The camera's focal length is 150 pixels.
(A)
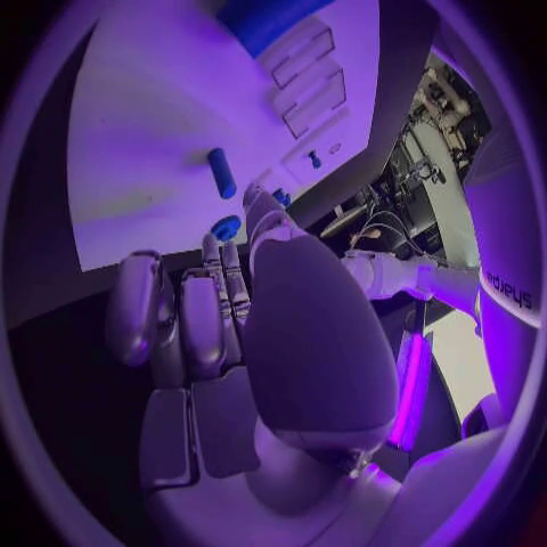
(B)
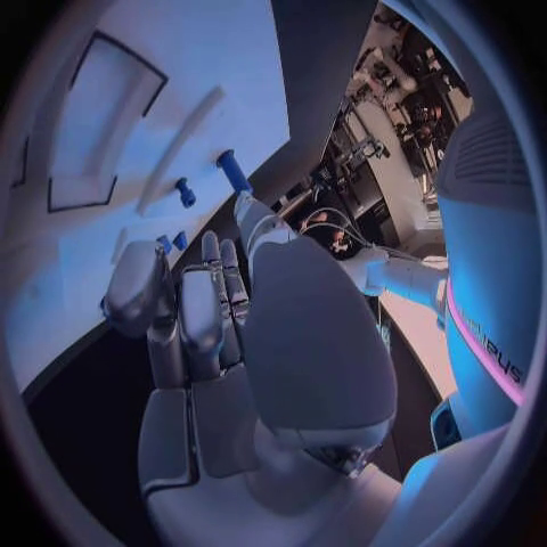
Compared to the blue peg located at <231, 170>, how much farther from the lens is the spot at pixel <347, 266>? about 28.7cm
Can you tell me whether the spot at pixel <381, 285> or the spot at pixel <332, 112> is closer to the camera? the spot at pixel <332, 112>
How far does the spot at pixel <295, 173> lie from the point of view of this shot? about 45.1cm
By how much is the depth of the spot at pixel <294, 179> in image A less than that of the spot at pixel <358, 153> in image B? 88.6cm
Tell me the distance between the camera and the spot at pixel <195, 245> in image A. about 28.6cm
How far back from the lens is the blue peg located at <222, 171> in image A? about 11.9cm
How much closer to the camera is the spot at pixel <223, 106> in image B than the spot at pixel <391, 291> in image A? 27.0cm
